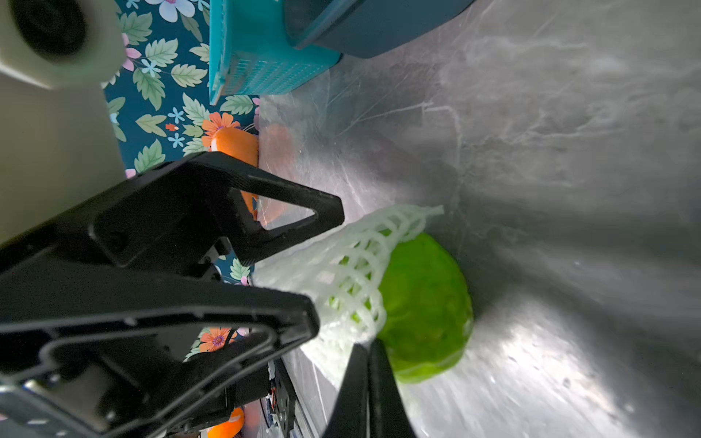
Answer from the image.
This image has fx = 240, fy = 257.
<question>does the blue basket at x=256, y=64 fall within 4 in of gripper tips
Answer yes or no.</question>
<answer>no</answer>
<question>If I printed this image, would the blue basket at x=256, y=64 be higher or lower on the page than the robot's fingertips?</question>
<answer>higher</answer>
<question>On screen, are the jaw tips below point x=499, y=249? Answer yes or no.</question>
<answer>yes</answer>
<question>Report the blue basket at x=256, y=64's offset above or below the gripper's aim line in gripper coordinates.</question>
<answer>up 4.0 in</answer>
